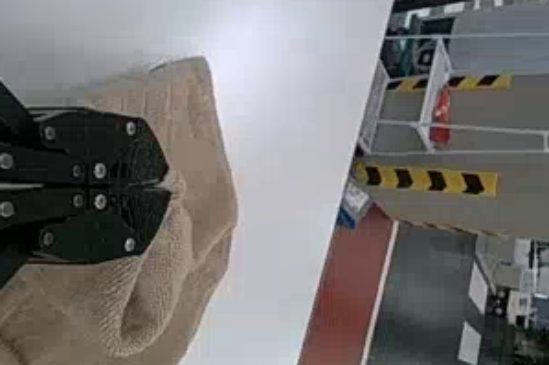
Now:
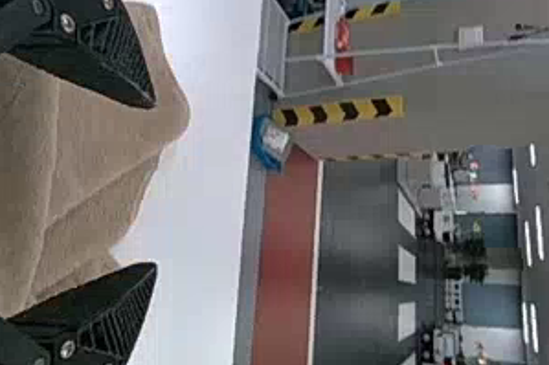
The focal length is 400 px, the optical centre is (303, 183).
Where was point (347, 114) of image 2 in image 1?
[434, 184]
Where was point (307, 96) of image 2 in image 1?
[394, 157]
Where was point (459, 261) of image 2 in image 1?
[531, 350]
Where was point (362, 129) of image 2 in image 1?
[448, 201]
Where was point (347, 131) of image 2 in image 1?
[432, 200]
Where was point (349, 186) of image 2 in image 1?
[422, 250]
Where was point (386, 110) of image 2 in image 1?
[477, 188]
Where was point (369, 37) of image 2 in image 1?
[472, 109]
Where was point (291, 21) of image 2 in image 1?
[390, 79]
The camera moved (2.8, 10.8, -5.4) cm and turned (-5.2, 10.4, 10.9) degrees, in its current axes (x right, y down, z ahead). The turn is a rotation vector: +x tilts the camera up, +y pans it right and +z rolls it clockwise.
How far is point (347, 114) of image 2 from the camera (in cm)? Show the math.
Match in image 1: (434, 184)
Lens distortion: small
Without the rotation = (434, 184) rotated by (5.2, -10.4, -10.9) degrees = (353, 131)
Shift in y = 131 − 114 = 17 px
Pixels from centre = 131 − 183 = -52 px
Depth = (focal length × move down − pixels from centre × move ahead) / shift = (400 × 10.8 − (-52) × (-5.4)) / 17 = (4320 − 280.8) / 17 = 4039.2 / 17 = 237.6 cm
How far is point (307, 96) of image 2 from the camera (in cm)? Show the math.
Match in image 1: (394, 157)
Lens distortion: small
Without the rotation = (394, 157) rotated by (5.2, -10.4, -10.9) degrees = (311, 112)
Shift in y = 112 − 96 = 16 px
Pixels from centre = 112 − 183 = -71 px
Depth = (focal length × move down − pixels from centre × move ahead) / shift = (400 × 10.8 − (-71) × (-5.4)) / 16 = (4320 − 383.4) / 16 = 3936.6 / 16 = 246.0 cm
